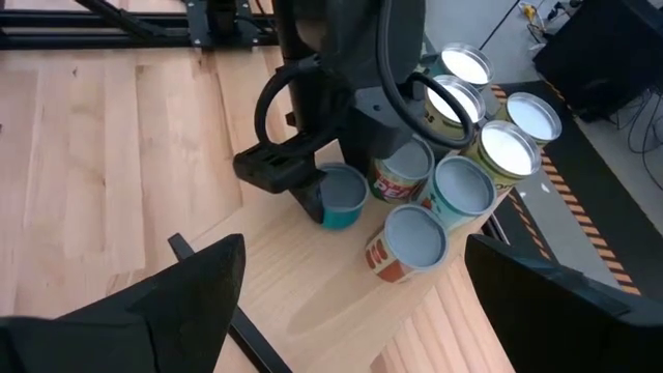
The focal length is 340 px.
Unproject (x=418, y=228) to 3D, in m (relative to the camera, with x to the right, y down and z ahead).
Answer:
(0.086, 0.038, 0.323)

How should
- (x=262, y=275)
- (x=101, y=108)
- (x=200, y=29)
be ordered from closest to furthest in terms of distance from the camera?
1. (x=262, y=275)
2. (x=101, y=108)
3. (x=200, y=29)

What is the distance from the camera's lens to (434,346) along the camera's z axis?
1.543ft

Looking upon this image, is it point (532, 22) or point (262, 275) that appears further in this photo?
point (532, 22)

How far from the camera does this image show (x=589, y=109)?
2121mm

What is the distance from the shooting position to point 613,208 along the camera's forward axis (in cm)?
186.9

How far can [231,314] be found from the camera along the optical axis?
9.4 centimetres

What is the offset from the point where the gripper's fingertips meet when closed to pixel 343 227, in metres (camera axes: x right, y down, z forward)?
(0.005, 0.022, 0.247)

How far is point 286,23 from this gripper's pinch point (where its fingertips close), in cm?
19.1

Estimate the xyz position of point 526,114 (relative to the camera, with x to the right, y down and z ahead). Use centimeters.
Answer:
(22.1, -8.3, 37.1)

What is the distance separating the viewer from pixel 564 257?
5.389 ft

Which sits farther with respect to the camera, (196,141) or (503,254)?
(196,141)

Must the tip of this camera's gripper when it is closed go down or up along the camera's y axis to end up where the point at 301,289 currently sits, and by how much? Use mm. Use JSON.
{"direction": "down", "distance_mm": 78}

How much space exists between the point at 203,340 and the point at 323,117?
0.216m

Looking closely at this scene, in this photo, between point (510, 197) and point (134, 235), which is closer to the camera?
point (134, 235)

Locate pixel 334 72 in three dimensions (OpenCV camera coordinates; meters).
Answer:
(0.003, -0.066, 0.190)

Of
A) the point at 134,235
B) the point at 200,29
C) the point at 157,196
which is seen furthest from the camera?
the point at 200,29

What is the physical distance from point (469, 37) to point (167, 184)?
2477 millimetres

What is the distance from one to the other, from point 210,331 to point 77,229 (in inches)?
18.47

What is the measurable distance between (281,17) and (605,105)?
8.453 feet

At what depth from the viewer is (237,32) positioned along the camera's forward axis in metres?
0.650

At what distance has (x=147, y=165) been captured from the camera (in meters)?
0.504

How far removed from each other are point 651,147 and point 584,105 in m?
0.563

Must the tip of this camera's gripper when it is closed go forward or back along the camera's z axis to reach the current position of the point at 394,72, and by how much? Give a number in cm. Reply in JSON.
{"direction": "forward", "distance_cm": 8.5}

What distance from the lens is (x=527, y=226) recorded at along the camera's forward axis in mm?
1679

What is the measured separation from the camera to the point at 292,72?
0.245m

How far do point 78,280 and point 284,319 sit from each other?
290 mm
